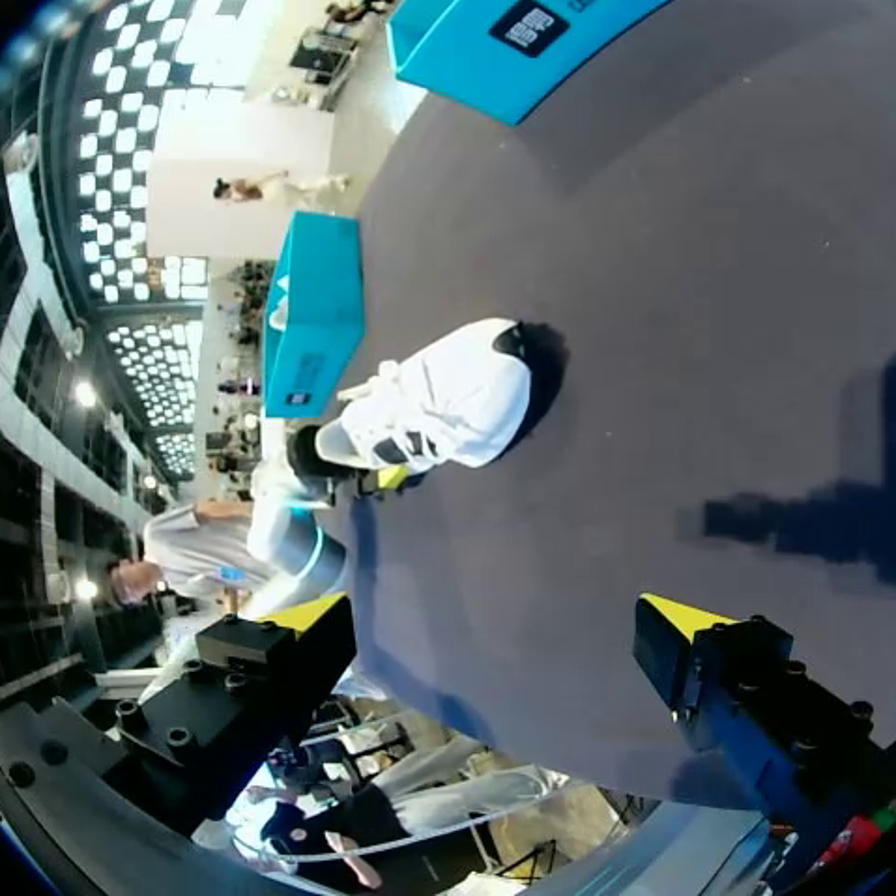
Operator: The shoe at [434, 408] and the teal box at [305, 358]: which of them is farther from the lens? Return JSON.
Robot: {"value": "teal box"}
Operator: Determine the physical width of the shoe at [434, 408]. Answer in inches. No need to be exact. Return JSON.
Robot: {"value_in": 4}
